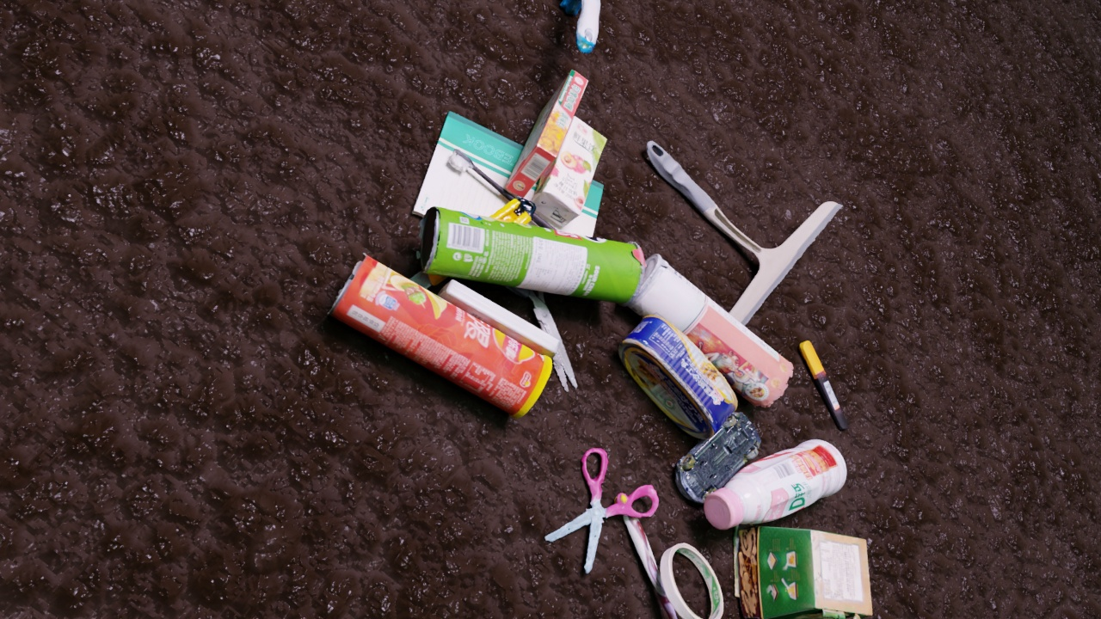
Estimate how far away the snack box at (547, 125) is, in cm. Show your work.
Edge pixels: (576, 71), (520, 196)
Physical size parallel to the image plane ≈ 15.7 cm
Apparent size = √((576 - 520)² + (196 - 71)²) = 137 px
Focal length ≈ 790 px
Distance = focal length × physical size / apparent size = 790 × 15.7 / 137 = 90.5 cm
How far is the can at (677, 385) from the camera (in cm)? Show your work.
Edge pixels: (633, 329), (723, 424)
Physical size parallel to the image plane ≈ 14.7 cm
Apparent size = √((723 - 633)² + (424 - 329)²) = 131 px
Distance = focal length × physical size / apparent size = 790 × 14.7 / 131 = 88.6 cm
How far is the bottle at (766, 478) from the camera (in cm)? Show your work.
Edge pixels: (705, 513), (845, 459)
Physical size parallel to the image plane ≈ 16.8 cm
Apparent size = √((845 - 705)² + (513 - 459)²) = 150 px
Distance = focal length × physical size / apparent size = 790 × 16.8 / 150 = 88.5 cm
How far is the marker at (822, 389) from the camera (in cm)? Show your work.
Edge pixels: (802, 341), (845, 430)
Physical size parallel to the image plane ≈ 12.8 cm
Apparent size = √((845 - 802)² + (430 - 341)²) = 99 px
Distance = focal length × physical size / apparent size = 790 × 12.8 / 99 = 102.1 cm
